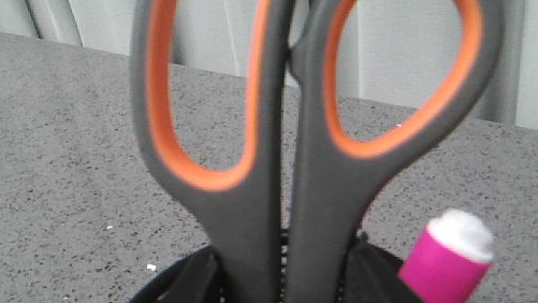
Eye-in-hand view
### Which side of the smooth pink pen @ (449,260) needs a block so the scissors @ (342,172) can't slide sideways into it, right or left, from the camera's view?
Left

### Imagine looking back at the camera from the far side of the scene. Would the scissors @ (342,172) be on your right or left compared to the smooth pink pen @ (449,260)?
Right

